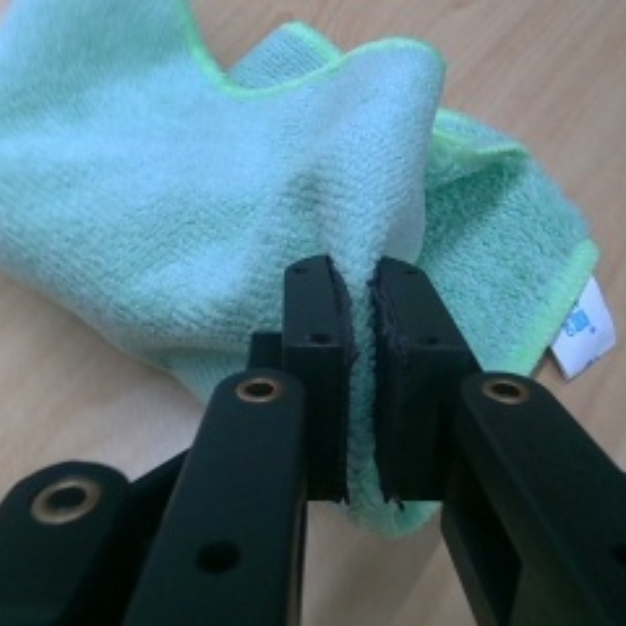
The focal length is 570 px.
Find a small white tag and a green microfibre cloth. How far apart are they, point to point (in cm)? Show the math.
Small white tag: at (588, 332), depth: about 16.3 cm
Green microfibre cloth: at (152, 176), depth: about 15.8 cm
Gap across the image: about 13.2 cm
Depth gap = 16.3 - 15.8 = 0.5 cm
Total distance = sqrt(gap across the image^2 + depth gap^2) = sqrt(13.2^2 + 0.5^2) = 13.2 cm
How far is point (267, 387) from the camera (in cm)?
7.9
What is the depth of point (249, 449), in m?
0.066
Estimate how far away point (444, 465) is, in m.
0.086
